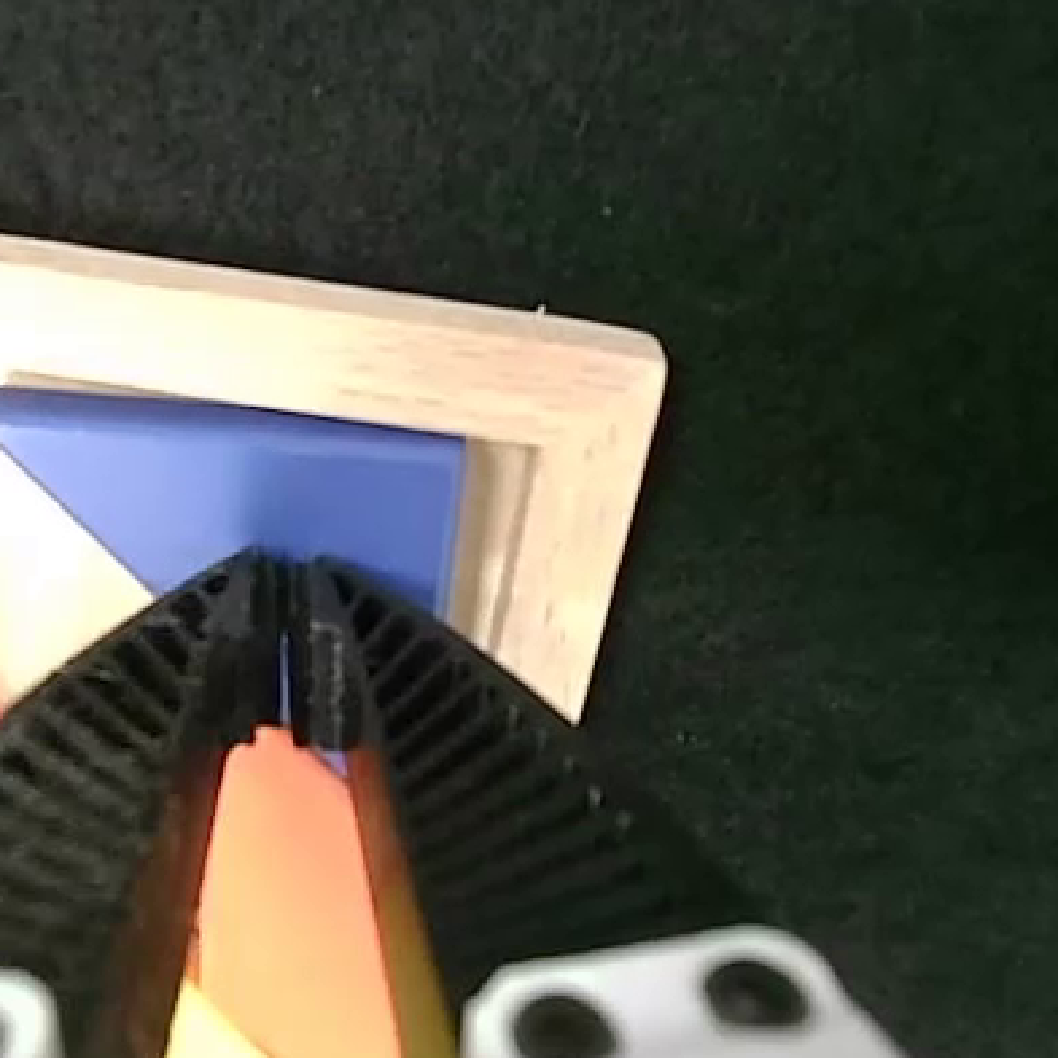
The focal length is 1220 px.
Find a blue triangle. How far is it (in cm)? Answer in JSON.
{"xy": [179, 483], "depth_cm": 12.3}
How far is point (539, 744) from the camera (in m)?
0.101
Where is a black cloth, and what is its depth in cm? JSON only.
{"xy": [843, 98], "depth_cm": 10.6}
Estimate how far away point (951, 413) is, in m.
0.118
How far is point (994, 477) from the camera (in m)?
0.120
